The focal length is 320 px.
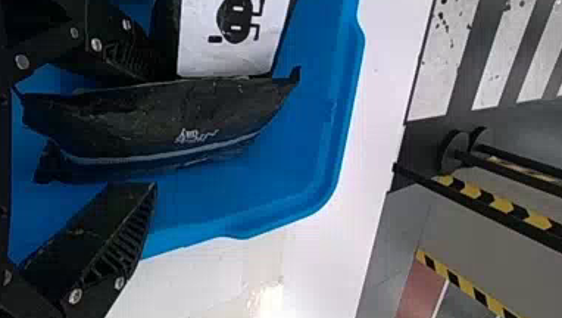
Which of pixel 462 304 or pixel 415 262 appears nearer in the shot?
pixel 415 262

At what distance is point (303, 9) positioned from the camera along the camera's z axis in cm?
19.4

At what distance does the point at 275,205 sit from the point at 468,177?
7.970ft

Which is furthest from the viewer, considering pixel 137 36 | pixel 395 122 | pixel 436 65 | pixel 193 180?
pixel 436 65

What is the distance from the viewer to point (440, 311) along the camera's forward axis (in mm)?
3479

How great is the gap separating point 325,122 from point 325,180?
4.1 centimetres

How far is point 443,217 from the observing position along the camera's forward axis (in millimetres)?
2261

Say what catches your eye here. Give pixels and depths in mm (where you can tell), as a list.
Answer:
- white-labelled packet (234, 28)
- black packet (165, 119): 161 mm

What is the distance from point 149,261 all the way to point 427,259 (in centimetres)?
257.0

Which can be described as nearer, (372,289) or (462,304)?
(372,289)

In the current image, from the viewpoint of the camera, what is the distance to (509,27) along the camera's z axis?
202.0 cm

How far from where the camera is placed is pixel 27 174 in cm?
17.3

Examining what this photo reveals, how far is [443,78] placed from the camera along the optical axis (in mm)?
1808

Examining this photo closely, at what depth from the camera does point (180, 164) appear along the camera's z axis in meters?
0.202

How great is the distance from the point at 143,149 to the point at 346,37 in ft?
0.429

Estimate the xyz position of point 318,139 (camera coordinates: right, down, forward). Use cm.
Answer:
(2.5, -1.3, 21.2)

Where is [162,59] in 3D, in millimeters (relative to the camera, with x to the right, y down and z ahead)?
(-60, -50, 159)

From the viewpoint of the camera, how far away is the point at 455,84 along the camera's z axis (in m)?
1.902
